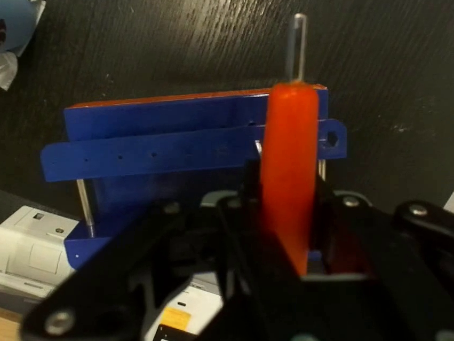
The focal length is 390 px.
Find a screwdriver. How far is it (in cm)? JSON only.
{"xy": [289, 139], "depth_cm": 14.2}
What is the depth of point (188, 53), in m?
0.319
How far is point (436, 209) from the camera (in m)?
0.123
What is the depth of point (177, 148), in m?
0.209
